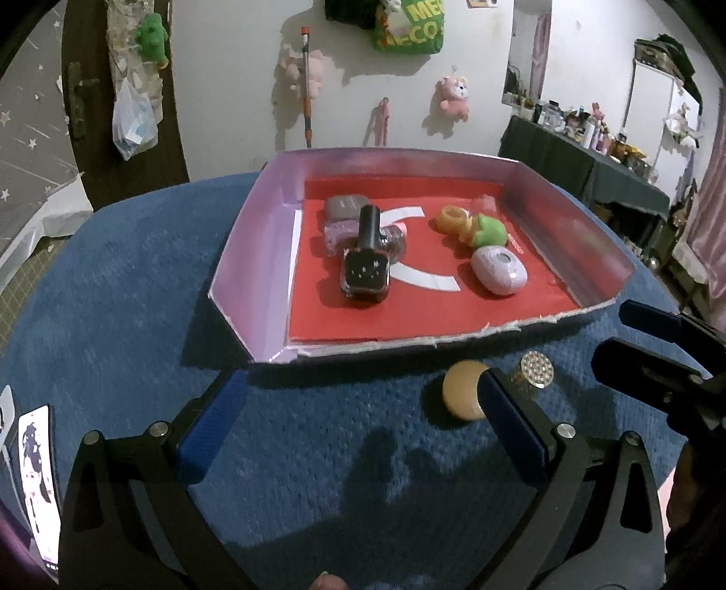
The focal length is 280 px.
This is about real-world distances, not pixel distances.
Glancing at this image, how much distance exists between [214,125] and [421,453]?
1.566 m

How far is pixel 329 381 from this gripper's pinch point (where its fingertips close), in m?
0.045

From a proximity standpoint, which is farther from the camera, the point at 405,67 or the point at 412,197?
the point at 405,67

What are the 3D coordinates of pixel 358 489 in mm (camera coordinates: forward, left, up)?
(119, 1, -104)

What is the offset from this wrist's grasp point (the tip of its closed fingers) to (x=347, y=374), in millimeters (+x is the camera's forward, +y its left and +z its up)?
(38, 8, -18)

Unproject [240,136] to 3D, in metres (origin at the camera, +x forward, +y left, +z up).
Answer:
(1.196, 0.621, 0.792)

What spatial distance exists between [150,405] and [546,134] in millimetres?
1658

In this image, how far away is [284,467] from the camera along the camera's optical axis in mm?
125

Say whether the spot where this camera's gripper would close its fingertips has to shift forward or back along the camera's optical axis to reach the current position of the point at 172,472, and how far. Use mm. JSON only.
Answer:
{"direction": "back", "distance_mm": 83}

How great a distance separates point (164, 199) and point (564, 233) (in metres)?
0.553

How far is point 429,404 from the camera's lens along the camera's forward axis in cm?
15.6

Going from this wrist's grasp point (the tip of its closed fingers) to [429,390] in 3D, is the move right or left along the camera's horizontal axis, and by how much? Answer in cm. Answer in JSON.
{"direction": "right", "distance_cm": 4.3}

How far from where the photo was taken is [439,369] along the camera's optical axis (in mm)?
173

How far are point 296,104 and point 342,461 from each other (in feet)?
4.756

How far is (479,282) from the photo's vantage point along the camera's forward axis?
0.766 ft

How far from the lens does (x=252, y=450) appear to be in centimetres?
12.9

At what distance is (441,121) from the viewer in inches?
50.39

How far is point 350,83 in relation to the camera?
1.090 meters

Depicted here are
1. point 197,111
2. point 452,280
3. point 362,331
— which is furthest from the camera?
point 197,111

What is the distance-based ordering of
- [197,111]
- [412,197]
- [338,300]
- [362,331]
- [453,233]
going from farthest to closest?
[197,111] > [412,197] > [453,233] > [338,300] > [362,331]

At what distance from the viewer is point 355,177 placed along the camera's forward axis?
30.7cm

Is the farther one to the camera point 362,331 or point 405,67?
point 405,67

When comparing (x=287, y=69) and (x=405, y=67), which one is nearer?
(x=287, y=69)

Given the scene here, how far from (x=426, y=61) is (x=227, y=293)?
4.942 ft

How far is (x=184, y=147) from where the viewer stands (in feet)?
3.777

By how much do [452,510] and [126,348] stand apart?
255 mm

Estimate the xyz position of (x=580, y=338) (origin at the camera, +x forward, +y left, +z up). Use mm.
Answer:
(188, -195, -43)
